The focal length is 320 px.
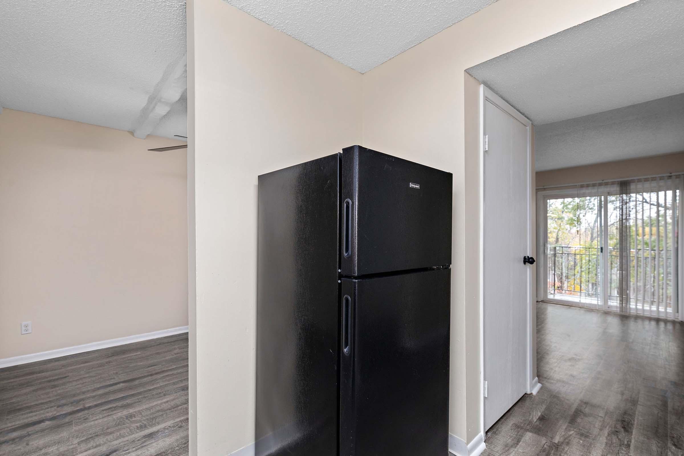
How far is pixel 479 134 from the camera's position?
1929 millimetres

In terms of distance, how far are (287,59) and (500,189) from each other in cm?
160

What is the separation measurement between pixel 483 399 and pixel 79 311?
13.2ft

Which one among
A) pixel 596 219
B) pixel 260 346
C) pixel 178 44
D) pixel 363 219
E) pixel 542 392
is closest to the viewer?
pixel 363 219

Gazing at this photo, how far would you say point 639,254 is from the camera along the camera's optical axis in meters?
5.00

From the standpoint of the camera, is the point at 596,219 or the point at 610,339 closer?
the point at 610,339

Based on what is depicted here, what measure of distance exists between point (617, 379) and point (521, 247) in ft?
5.05

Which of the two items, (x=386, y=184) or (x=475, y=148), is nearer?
(x=386, y=184)

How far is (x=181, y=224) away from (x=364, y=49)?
3233mm

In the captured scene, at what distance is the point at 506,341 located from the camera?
2170 millimetres

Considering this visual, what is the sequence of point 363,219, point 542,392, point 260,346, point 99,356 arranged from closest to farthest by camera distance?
1. point 363,219
2. point 260,346
3. point 542,392
4. point 99,356

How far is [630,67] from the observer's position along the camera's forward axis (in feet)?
5.82

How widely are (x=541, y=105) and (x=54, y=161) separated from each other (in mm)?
4561

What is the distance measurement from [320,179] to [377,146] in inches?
42.5

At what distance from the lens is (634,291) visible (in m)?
5.06

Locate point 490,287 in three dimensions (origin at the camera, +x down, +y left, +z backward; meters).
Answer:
(0.38, -0.93, -2.01)

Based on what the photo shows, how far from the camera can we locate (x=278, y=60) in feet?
6.25

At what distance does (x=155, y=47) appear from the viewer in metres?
2.11

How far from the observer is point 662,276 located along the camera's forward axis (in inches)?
189

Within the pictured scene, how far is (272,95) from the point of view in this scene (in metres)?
1.87

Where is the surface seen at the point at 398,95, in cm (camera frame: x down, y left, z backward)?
(-89, -38, -216)

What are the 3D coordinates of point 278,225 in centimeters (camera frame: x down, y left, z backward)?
(-2, 32, -161)

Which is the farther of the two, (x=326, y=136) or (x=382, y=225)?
(x=326, y=136)
